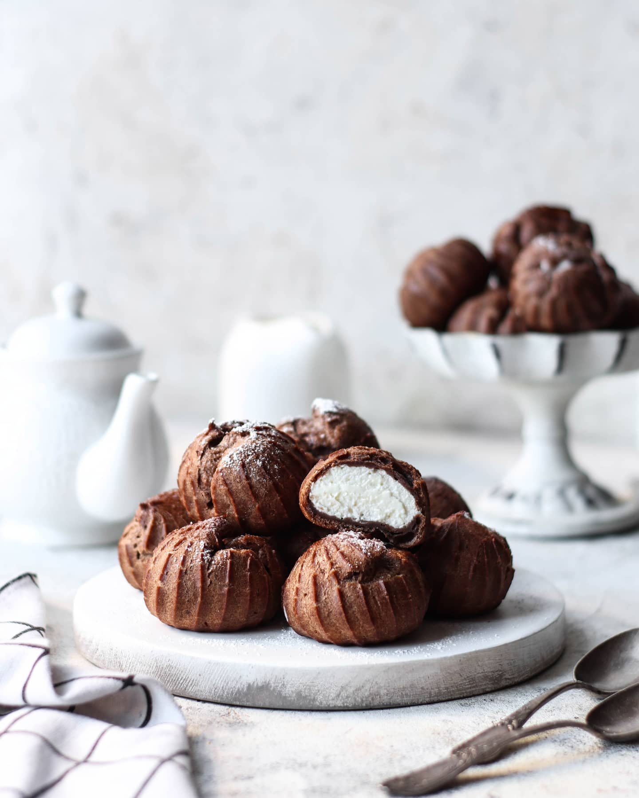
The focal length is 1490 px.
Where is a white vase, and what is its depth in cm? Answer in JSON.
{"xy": [279, 367], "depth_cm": 119.7}
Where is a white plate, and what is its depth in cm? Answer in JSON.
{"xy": [313, 662], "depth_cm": 70.3}
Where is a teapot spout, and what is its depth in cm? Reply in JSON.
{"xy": [125, 456], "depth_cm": 93.6}
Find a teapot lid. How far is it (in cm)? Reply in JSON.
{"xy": [67, 332], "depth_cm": 96.0}
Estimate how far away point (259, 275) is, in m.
1.48
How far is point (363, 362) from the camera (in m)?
1.46
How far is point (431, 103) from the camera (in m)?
1.36
